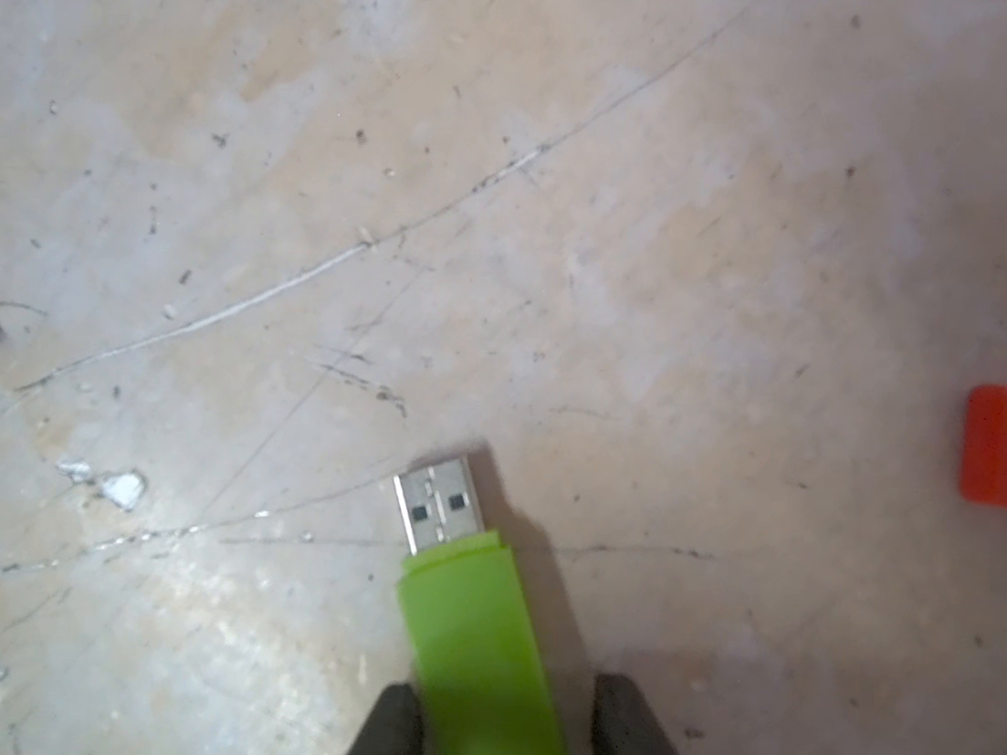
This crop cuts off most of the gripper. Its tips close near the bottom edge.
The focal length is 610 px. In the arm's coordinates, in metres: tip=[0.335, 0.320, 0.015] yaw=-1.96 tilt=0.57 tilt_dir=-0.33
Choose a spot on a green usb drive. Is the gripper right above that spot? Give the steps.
Green usb drive: pixel (460, 595)
Where the gripper would land: (503, 734)
Gap right in the picture ≈ -0.007 m
Gap up in the picture ≈ 0.021 m
Picture right, in the arm's axes = (cos(yaw), sin(yaw)) = (cos(-1.96), sin(-1.96)) = (-0.379, -0.925)
Picture up, in the arm's axes = (-sin(yaw), cos(yaw)) = (0.925, -0.379)
Move = gap right × picture right + gap up × picture up = -0.007 × (-0.379, -0.925) + 0.021 × (0.925, -0.379) = (0.022, -0.001) m
New position = tip + move = (0.335, 0.320) + (0.022, -0.001) = (0.357, 0.319) m
Distance to move = √(0.022² + (-0.001)²) = 0.022 m
Lined up (within 0.02 m)? 0.022 ≥ 0.02, so no
